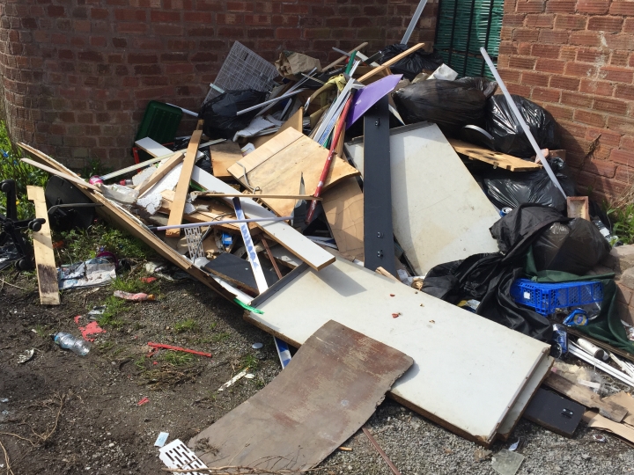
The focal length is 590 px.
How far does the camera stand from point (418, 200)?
4524mm

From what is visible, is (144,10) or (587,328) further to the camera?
(144,10)

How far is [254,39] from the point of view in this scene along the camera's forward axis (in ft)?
19.2

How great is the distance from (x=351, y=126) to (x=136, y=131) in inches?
83.4

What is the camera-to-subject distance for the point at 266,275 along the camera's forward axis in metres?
4.01

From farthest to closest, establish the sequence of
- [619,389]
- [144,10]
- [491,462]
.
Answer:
[144,10] > [619,389] > [491,462]

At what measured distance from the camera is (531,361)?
3.23 meters

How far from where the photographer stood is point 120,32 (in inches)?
206

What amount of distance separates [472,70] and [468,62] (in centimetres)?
10

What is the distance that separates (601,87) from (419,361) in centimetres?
278

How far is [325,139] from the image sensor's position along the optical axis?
191 inches

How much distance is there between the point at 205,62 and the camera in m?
5.72

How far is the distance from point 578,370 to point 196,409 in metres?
2.27

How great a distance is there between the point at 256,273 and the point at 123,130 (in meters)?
2.47

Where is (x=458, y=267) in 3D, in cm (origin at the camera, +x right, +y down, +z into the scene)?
(98, 21, 408)

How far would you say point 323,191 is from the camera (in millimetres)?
4480

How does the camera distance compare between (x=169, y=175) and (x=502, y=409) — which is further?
(x=169, y=175)

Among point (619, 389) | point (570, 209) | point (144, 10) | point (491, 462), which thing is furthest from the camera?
point (144, 10)

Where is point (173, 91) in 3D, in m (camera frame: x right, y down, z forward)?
(-1.37, -1.41, 5.67)

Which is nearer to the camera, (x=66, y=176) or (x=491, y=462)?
(x=491, y=462)

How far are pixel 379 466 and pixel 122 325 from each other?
2016 mm

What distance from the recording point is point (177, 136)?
19.0ft

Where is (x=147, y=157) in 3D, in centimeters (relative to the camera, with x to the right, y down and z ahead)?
(-160, -76, 558)
